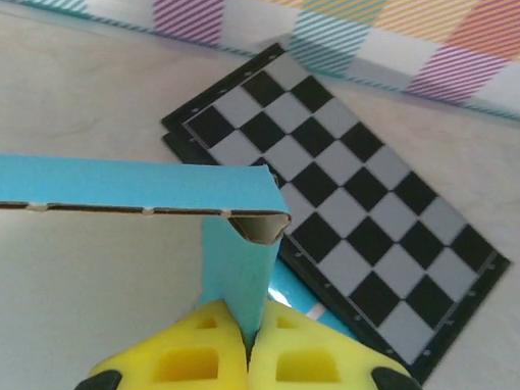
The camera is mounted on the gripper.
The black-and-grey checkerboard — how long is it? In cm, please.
35.2 cm.

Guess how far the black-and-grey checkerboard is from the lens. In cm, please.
41.6 cm.

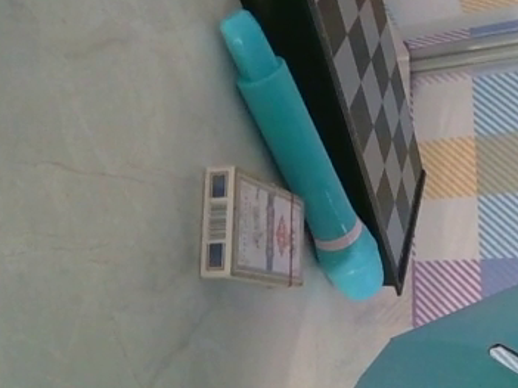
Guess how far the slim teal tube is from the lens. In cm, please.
37.2 cm.

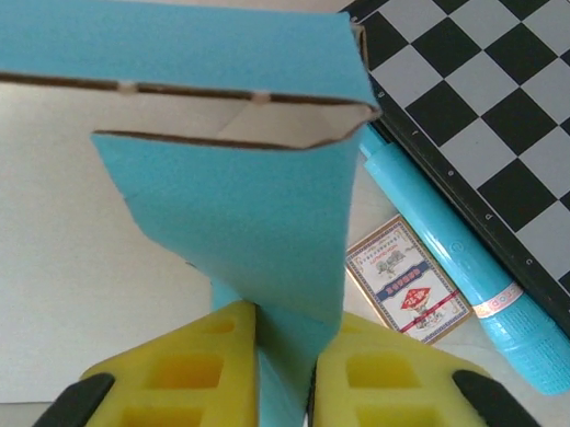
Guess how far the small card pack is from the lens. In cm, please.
32.2 cm.

